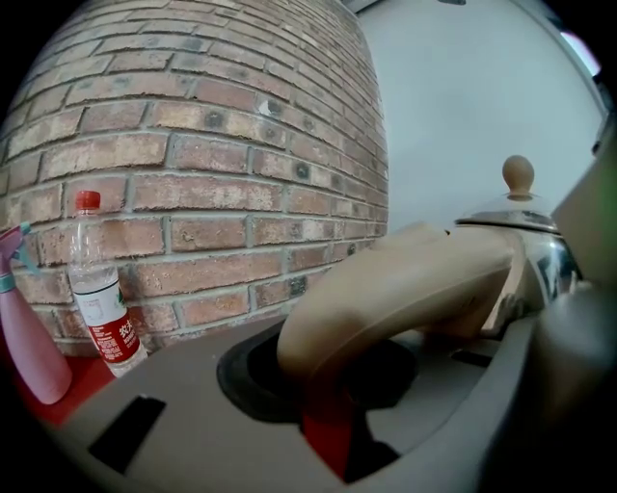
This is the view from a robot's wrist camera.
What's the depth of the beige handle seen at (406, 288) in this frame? about 0.055 meters
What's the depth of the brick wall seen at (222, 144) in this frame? about 0.171 meters
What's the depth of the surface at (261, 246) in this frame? about 0.238 meters
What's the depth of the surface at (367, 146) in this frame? about 0.414 meters
